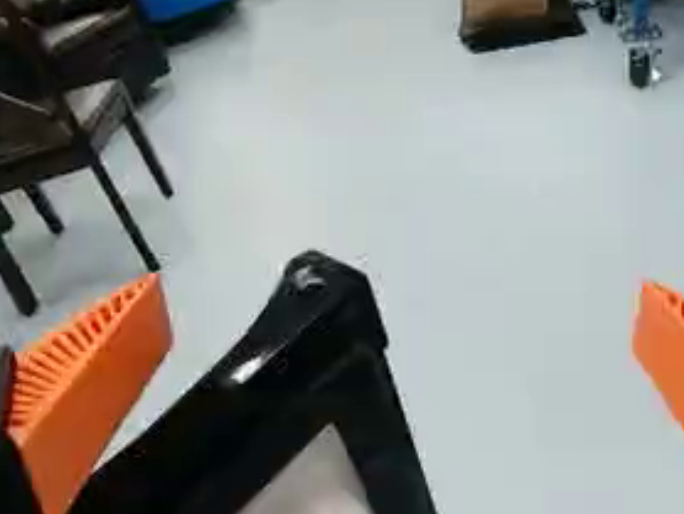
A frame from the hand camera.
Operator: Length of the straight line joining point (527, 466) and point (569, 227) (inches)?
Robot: 24.5 inches.
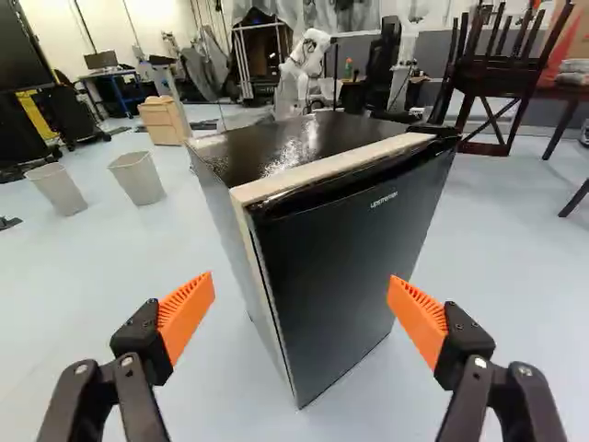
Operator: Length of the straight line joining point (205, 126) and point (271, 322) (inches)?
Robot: 192.0 inches.
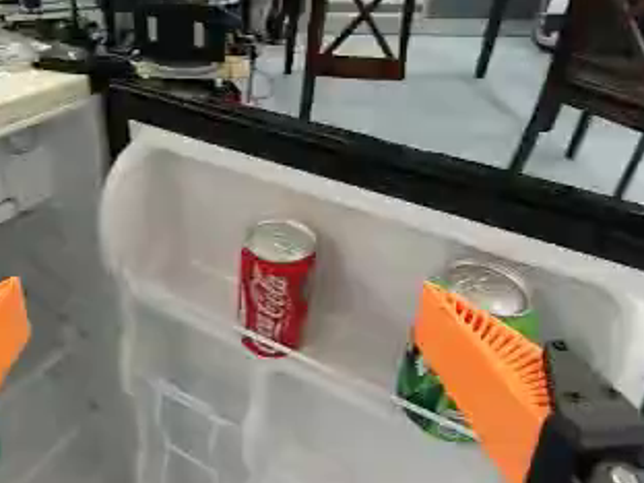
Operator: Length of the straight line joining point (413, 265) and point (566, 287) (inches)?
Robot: 3.6 inches.
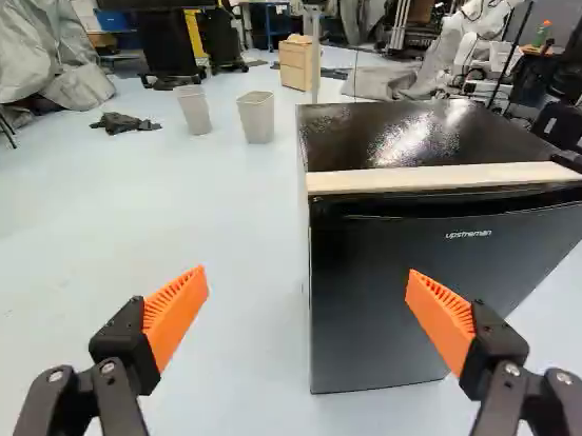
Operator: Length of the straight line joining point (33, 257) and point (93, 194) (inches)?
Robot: 22.4 inches.
